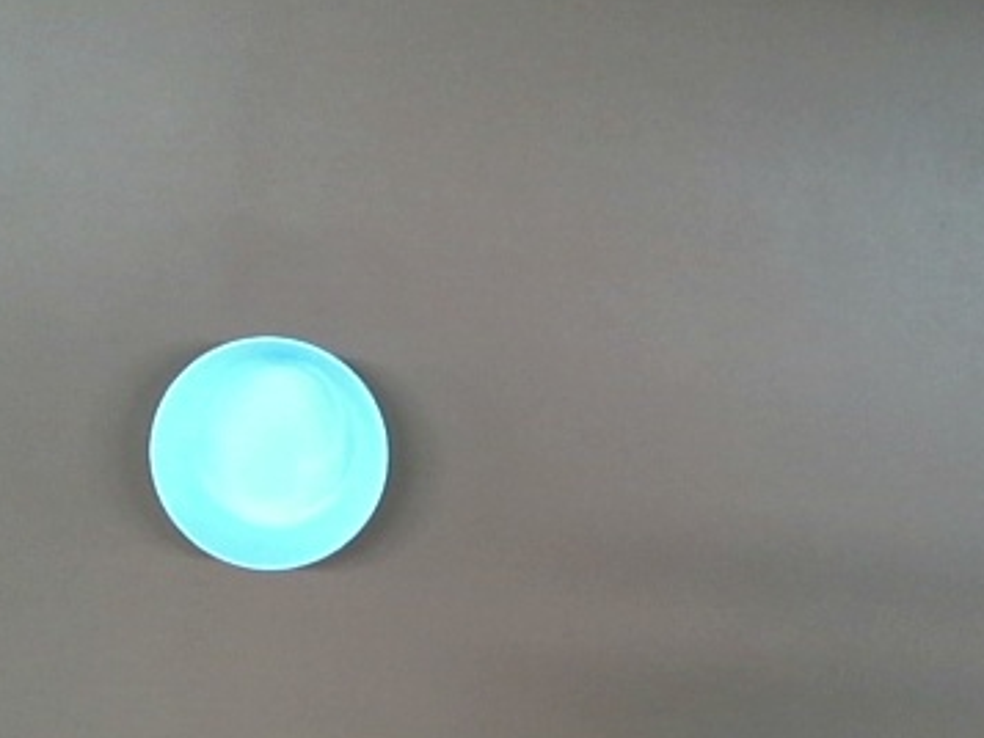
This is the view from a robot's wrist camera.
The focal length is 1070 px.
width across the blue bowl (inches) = 4.8
